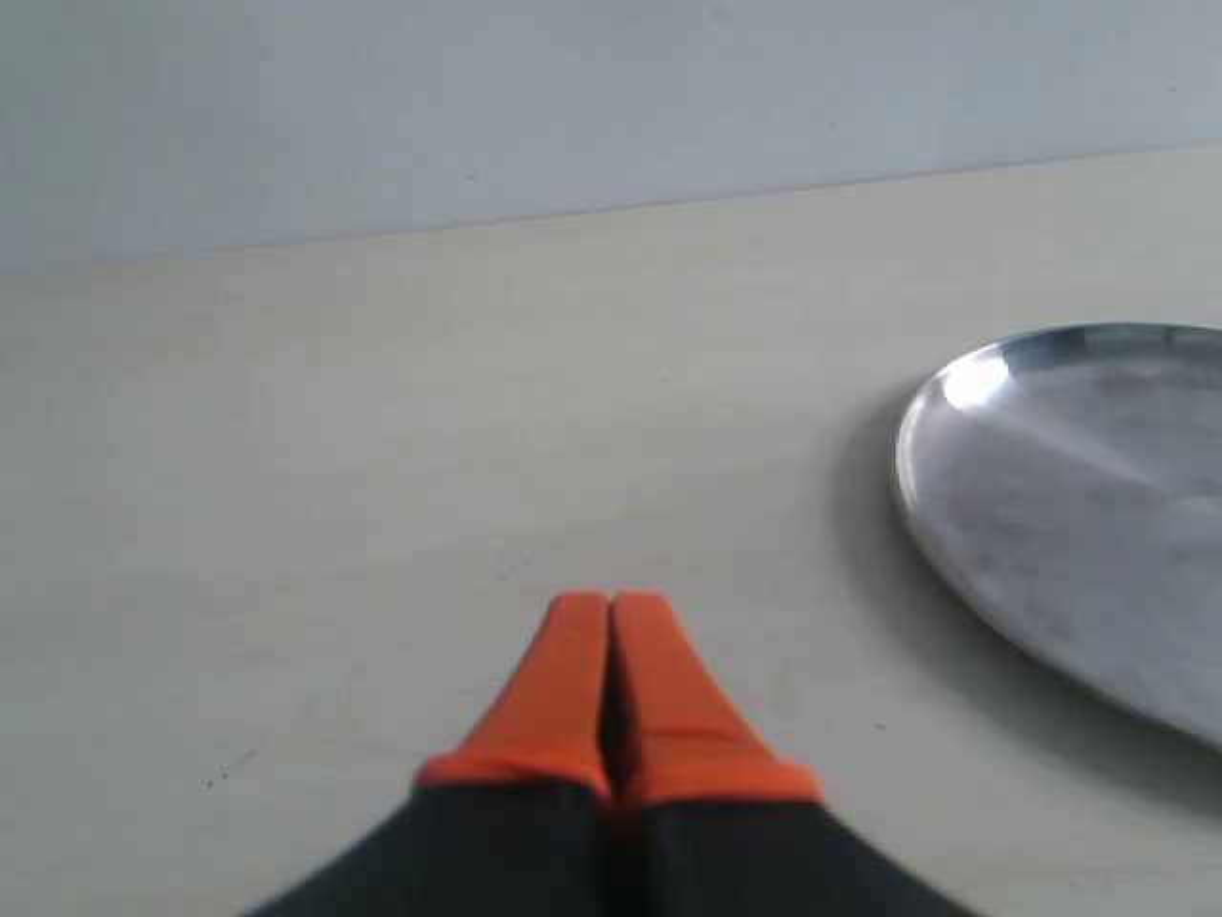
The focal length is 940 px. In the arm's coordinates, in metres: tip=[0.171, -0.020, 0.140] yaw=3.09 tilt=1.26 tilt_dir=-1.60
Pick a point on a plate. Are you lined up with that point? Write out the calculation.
Plate: pixel (1070, 497)
Where the gripper would land if it went straight down: below the image
Offset right in the image ≈ 0.174 m
Offset up in the image ≈ 0.209 m
Image right, in the arm's axes = (cos(yaw), sin(yaw)) = (cos(3.09), sin(3.09)) = (-0.999, 0.052)
Image up, in the arm's axes = (-sin(yaw), cos(yaw)) = (-0.052, -0.999)
Move = offset right · image right + offset up · image up = 0.174 · (-0.999, 0.052) + 0.209 · (-0.052, -0.999) = (-0.185, -0.200) m
Target = tip + move = (0.171, -0.020) + (-0.185, -0.200) = (-0.014, -0.220) m
Length of the move = √((-0.185)² + (-0.200)²) = 0.272 m
Lined up (within 0.02 m)? 0.272 ≥ 0.02, so no
